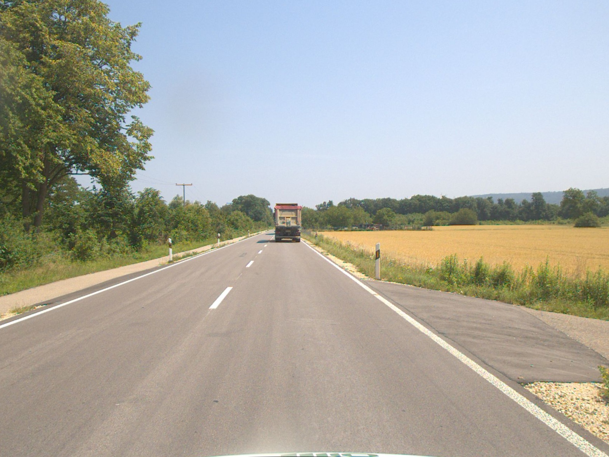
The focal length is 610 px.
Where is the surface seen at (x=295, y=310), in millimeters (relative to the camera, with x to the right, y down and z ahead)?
(-170, 1429, 11175)

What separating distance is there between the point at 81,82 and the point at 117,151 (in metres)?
4.97

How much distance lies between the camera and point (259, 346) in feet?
25.7

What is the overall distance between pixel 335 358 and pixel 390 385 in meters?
1.30

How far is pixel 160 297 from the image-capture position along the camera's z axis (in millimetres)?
13748

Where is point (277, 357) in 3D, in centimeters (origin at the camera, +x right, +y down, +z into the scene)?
(-32, 144, 722)

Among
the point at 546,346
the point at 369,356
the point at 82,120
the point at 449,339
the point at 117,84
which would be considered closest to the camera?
the point at 369,356

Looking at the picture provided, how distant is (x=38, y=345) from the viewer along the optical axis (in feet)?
27.6

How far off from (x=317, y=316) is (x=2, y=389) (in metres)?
5.45

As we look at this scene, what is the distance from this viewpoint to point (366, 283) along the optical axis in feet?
55.3

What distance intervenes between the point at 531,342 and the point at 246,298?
598 cm

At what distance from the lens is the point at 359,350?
770cm

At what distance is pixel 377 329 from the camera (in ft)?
30.2

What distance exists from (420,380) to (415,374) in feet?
1.14

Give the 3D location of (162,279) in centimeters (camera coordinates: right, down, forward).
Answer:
(-436, 150, 1886)

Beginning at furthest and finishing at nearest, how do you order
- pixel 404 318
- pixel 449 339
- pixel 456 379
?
pixel 404 318
pixel 449 339
pixel 456 379

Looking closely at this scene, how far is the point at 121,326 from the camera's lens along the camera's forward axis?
377 inches

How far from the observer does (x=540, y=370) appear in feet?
22.6

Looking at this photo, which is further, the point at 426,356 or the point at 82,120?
the point at 82,120

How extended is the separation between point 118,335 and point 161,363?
225 centimetres

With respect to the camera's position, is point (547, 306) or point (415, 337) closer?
point (415, 337)

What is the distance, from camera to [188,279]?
60.6ft

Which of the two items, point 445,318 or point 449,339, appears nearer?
point 449,339
